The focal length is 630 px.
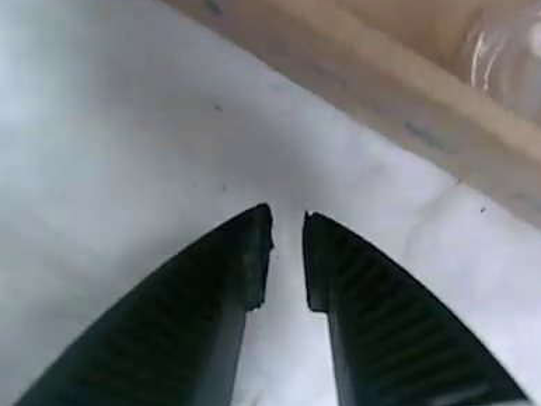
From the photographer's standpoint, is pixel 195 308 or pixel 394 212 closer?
pixel 195 308

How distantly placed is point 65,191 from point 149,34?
43 mm

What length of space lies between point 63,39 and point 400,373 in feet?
0.38

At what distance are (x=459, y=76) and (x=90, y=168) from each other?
0.09 meters

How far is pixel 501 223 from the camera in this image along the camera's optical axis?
0.14m

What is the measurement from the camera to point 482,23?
148 millimetres

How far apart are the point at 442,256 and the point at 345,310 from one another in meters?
0.05

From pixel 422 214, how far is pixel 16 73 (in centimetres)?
10.4

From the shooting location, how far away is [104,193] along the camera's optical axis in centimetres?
15.4

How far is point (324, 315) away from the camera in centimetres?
14.8

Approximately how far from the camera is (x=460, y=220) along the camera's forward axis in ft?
0.48

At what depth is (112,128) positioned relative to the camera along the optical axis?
155 mm

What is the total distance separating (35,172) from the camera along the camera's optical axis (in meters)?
0.16

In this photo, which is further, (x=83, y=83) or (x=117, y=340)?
(x=83, y=83)

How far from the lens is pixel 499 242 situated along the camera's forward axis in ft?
0.47

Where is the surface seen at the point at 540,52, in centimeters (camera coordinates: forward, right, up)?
(14.6, 6.4, 3.6)

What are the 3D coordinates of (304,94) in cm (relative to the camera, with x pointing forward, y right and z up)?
(15.1, 0.8, 2.6)

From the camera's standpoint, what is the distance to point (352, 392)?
9.0 cm

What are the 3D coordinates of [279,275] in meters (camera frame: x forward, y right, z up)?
(0.149, 0.002, -0.017)

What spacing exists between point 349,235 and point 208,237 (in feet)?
0.09

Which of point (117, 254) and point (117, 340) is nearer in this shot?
point (117, 340)
